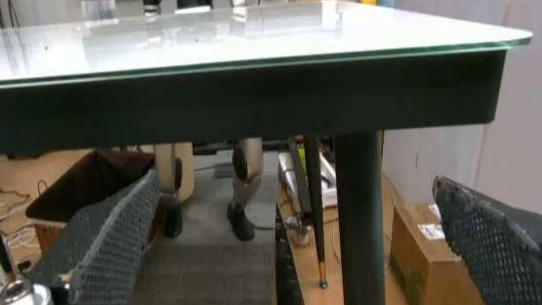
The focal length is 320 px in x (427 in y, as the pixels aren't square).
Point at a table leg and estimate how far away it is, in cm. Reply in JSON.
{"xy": [358, 190], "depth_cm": 30.6}
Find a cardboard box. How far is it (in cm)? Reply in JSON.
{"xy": [443, 296], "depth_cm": 97.7}
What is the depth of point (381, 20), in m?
0.34
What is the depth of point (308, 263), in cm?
129.5
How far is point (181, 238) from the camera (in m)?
1.28
